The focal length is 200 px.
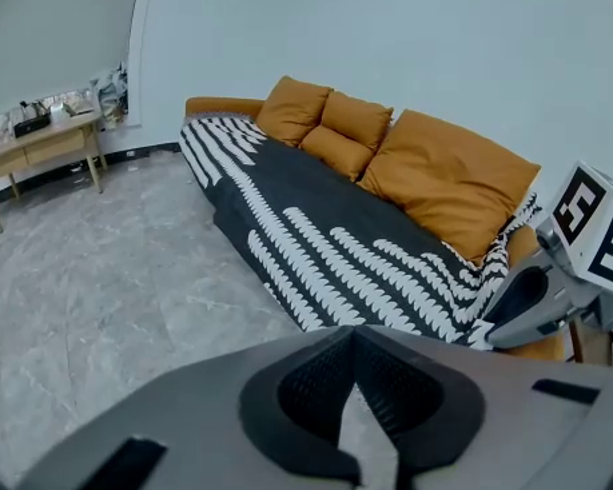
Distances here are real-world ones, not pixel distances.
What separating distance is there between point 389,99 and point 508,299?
2.955ft

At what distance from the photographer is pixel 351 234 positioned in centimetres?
49.0

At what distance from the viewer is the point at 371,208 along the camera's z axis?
0.59 m

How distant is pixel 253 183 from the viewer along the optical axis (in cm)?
61.2

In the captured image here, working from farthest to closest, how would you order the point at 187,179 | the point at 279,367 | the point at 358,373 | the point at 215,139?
1. the point at 187,179
2. the point at 215,139
3. the point at 358,373
4. the point at 279,367

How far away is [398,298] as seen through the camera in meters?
0.35

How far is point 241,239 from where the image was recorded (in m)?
0.56

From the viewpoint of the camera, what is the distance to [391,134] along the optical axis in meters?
0.63

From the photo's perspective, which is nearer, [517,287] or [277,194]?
[517,287]

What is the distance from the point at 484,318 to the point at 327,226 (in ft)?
1.26

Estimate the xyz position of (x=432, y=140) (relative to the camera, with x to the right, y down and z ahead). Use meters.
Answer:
(0.390, -0.335, 0.512)

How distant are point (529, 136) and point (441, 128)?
12.78 inches

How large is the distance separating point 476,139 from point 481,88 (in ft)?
0.79

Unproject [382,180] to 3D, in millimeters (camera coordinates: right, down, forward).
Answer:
(257, -222, 636)

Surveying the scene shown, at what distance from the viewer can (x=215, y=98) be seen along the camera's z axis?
1016 millimetres

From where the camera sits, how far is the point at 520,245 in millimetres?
369

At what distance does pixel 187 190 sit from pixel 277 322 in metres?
1.03

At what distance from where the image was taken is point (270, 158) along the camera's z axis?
0.77 metres

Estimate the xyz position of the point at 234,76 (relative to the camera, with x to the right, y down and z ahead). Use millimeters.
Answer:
(-672, -1378, 1376)

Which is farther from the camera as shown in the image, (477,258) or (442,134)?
(442,134)

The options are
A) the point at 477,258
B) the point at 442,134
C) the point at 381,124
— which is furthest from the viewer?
the point at 381,124

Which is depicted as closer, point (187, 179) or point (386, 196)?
point (386, 196)

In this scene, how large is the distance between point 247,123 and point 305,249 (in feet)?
3.59
